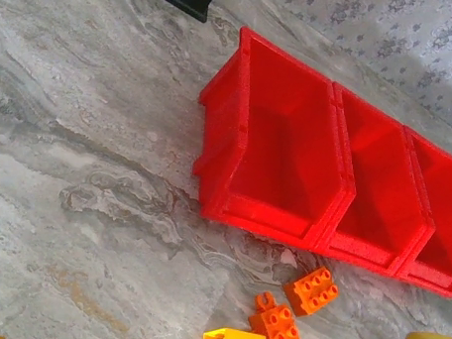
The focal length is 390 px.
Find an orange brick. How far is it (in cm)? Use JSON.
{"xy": [315, 289], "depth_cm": 36.8}
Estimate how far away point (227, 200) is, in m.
0.32
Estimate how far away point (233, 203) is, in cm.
32.3
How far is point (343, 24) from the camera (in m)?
0.64
